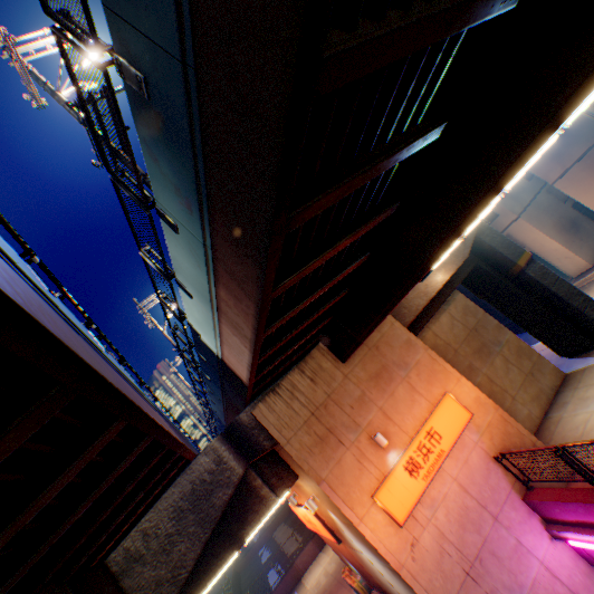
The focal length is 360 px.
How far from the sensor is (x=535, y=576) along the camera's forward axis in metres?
11.2

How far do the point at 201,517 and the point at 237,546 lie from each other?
6.59 feet

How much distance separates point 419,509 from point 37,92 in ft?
53.1

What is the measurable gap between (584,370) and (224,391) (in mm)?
15645

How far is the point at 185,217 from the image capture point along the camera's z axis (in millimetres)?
5301

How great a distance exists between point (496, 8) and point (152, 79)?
3.69 m

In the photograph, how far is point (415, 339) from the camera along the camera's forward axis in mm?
14122

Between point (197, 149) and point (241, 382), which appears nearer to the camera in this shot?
point (197, 149)

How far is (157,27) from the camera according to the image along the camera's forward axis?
2948 millimetres

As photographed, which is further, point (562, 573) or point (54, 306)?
point (562, 573)

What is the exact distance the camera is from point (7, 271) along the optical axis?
8.09 feet

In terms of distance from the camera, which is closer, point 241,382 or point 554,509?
point 241,382

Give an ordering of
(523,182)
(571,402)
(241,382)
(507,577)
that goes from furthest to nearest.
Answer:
(523,182), (571,402), (507,577), (241,382)

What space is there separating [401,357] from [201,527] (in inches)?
338

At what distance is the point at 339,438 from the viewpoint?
1203cm

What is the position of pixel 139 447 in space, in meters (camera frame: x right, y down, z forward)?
(-2.60, 2.45, 5.82)

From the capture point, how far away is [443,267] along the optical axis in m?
16.4

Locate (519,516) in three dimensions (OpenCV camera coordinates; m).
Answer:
(6.84, 6.75, 11.90)

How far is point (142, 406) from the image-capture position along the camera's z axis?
16.1ft

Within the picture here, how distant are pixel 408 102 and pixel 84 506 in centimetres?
750

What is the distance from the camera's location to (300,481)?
1365cm

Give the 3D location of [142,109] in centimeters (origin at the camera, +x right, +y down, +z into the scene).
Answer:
(-188, -227, 411)

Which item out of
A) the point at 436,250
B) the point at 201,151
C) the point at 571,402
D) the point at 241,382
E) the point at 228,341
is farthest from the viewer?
the point at 571,402
